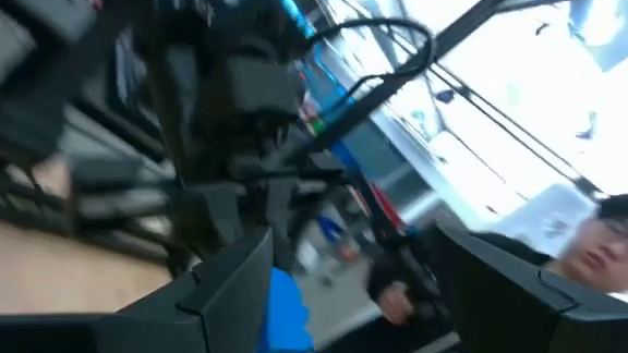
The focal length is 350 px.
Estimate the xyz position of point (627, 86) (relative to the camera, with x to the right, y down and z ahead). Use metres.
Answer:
(1.981, -0.569, 2.189)

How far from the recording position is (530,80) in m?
2.701

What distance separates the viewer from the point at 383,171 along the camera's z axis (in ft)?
14.912

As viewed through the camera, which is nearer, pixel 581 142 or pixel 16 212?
pixel 16 212

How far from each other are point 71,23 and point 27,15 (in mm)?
84

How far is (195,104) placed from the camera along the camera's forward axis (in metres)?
0.239

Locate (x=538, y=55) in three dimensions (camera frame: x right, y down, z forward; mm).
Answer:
(1661, -902, 2574)

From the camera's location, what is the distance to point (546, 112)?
2.681m

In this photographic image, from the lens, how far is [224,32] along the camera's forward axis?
25.3cm

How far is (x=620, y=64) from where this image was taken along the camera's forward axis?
7.111ft

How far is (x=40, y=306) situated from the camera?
1.508 feet

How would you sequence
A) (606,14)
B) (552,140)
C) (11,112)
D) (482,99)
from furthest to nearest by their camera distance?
(482,99) > (552,140) > (606,14) > (11,112)

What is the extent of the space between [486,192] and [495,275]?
3.964m

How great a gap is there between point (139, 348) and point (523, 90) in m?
3.302

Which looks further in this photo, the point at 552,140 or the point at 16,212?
the point at 552,140

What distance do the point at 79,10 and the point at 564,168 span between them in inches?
119.14

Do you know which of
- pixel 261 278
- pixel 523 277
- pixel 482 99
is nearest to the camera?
pixel 523 277

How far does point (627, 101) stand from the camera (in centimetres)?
222.3

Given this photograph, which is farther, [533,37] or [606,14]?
[533,37]

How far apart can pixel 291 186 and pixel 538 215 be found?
286.0 cm

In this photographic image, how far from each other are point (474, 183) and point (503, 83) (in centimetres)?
119.1

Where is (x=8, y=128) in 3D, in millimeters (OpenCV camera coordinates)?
(-377, -60, 433)

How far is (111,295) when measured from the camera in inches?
22.12
